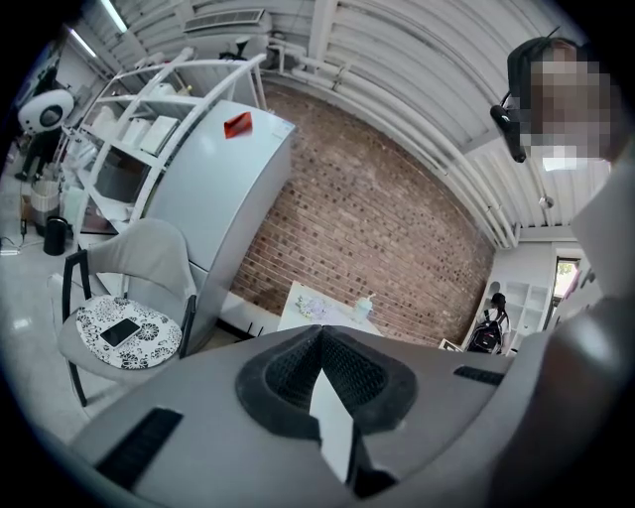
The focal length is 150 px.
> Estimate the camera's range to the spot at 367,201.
approximately 1393 mm
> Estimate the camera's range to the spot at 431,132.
approximately 1037 mm
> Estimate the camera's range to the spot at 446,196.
approximately 1572 mm
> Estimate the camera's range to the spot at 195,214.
approximately 593 mm
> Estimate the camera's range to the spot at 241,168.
approximately 619 mm
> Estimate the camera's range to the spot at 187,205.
approximately 581 mm
